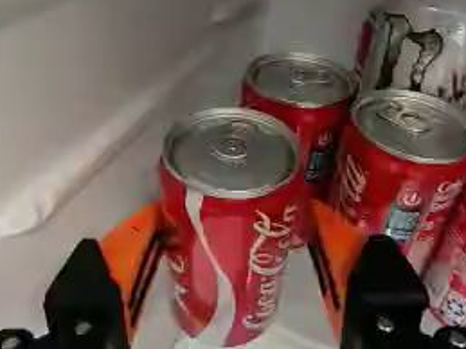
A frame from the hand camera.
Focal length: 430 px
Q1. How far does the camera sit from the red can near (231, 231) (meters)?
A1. about 0.155 m

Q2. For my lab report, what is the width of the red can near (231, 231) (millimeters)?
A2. about 52 mm

